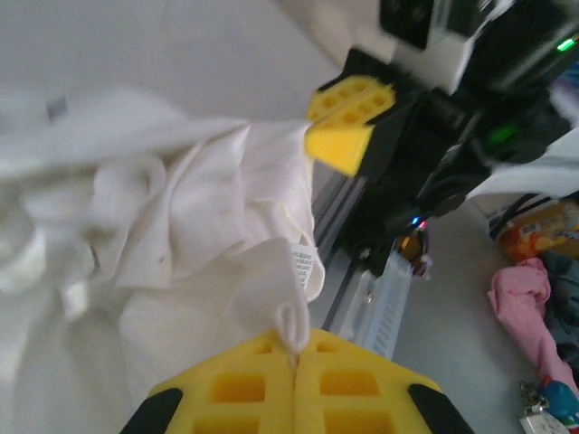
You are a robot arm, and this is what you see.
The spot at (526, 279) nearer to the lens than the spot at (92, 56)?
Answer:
No
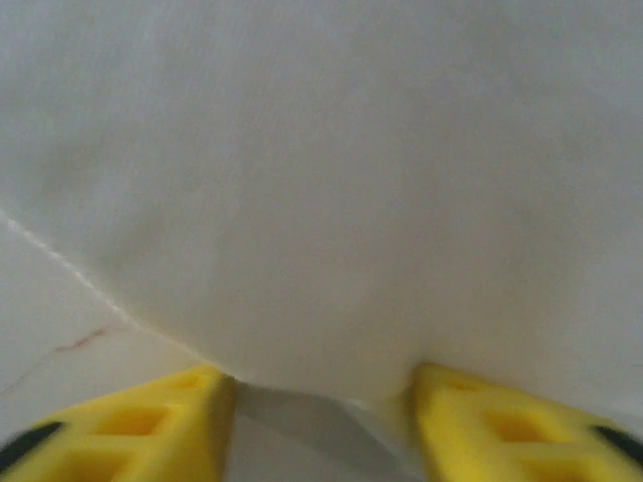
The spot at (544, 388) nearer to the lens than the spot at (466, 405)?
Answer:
No
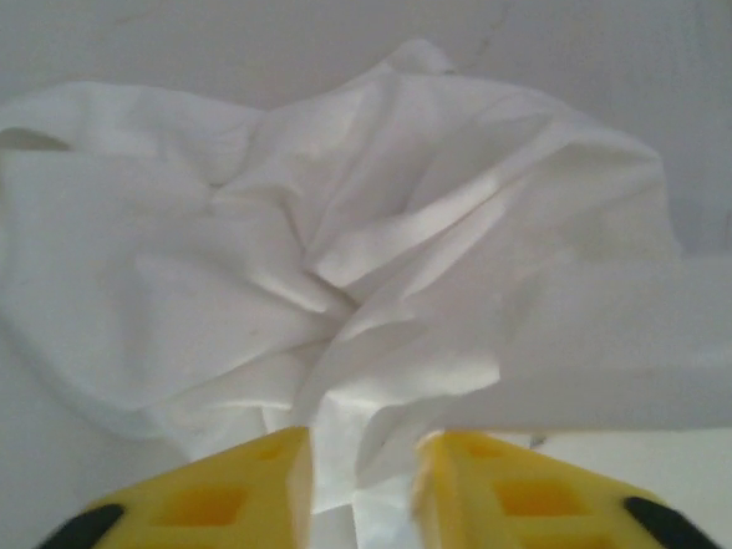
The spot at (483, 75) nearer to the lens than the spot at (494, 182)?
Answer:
No
